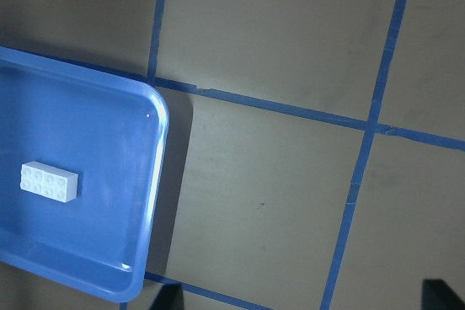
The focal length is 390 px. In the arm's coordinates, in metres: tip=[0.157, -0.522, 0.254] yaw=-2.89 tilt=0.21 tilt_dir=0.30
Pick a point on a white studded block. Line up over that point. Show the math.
White studded block: at (45, 180)
Spot straight below the gripper: (335, 172)
Gap right in the image ≈ -0.341 m
Gap up in the image ≈ -0.009 m
Image right, in the arm's axes = (cos(yaw), sin(yaw)) = (cos(-2.89), sin(-2.89)) = (-0.969, -0.249)
Image up, in the arm's axes = (-sin(yaw), cos(yaw)) = (0.249, -0.969)
Move = gap right × image right + gap up × image up = -0.341 × (-0.969, -0.249) + (-0.009) × (0.249, -0.969) = (0.328, 0.094) m
New position = tip + move = (0.157, -0.522) + (0.328, 0.094) = (0.485, -0.428) m
Length of the move = √(0.328² + 0.094²) = 0.341 m
Lined up before the move (within 0.02 m)? 0.341 ≥ 0.02, so no
